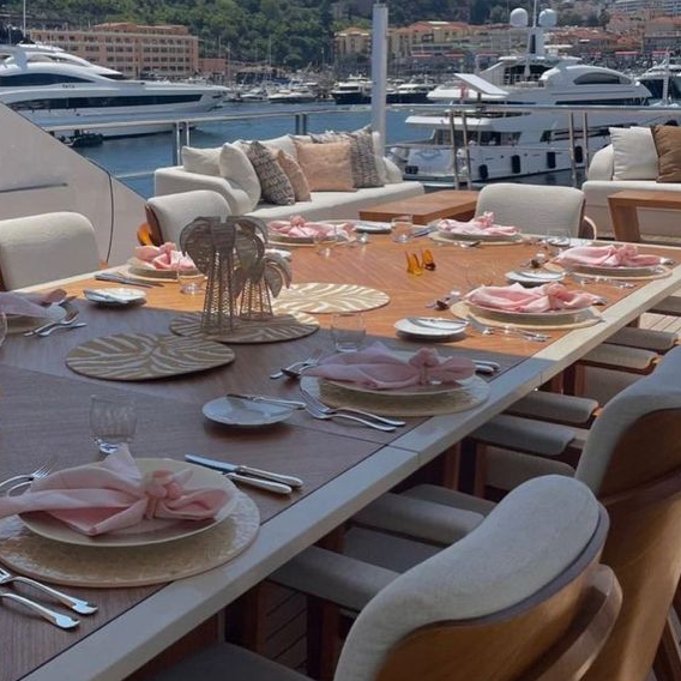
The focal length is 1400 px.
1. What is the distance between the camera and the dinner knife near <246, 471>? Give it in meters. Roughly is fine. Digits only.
2.2
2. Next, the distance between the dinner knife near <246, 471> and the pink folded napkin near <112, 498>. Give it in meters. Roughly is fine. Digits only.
0.3
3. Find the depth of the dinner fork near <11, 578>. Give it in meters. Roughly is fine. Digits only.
1.8
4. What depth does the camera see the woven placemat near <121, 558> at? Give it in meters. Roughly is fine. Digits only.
1.9
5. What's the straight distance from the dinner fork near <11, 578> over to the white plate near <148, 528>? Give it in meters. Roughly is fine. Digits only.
0.2
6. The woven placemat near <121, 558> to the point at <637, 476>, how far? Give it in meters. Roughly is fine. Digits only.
0.8
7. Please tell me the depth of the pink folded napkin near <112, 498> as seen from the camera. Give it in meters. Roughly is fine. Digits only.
1.9
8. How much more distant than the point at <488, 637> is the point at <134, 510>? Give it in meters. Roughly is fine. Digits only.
0.4
